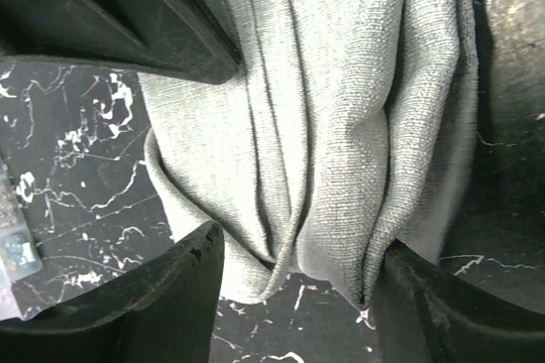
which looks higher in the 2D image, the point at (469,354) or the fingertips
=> the fingertips
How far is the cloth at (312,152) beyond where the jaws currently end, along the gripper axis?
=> 39 mm
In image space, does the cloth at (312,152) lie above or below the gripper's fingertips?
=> above
